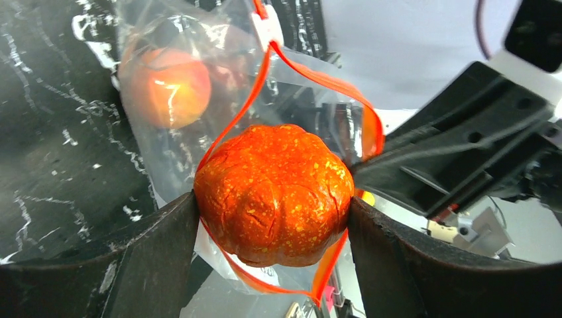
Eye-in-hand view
Measured from the camera, the orange ribbed round fruit at column 273, row 193 is 0.12 meters away.
The z-distance from the camera to pixel column 319, row 54 is 0.66 meters.
The 3D distance between pixel column 319, row 54 and the orange ribbed round fruit at column 273, row 193 comes to 0.61 meters.
From the lens, pixel column 26, row 222 is about 0.23 meters away.
From the lens, pixel column 126, row 262 is about 0.07 meters away.
In this photo, of pixel column 130, row 143 and pixel column 48, row 205, the one closer to the camera is pixel column 48, row 205.
